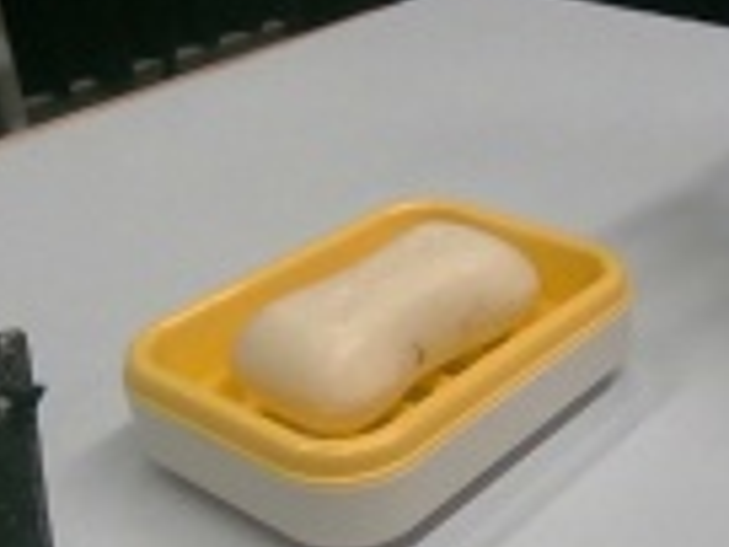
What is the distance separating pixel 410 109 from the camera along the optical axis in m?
0.574

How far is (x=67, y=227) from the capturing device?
1.582 ft

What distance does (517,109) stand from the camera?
0.563 m

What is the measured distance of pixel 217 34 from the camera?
2606mm

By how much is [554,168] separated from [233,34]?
2.214m

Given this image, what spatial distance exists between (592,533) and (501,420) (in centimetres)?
3.7

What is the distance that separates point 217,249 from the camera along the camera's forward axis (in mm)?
454

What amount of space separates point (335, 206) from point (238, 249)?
1.89 inches

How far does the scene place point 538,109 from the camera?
561 millimetres

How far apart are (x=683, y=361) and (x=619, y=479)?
64 millimetres

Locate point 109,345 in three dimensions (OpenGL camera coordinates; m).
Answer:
(-0.083, -0.024, -0.395)

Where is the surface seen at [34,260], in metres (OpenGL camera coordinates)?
(-0.123, 0.004, -0.458)

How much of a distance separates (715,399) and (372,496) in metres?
0.120

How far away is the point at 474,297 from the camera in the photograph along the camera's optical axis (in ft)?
1.082

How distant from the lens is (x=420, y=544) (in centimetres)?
29.2

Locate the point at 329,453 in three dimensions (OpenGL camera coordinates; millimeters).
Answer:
(-7, -42, -271)

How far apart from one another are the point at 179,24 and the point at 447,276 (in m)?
2.311

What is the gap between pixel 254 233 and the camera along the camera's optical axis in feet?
1.523
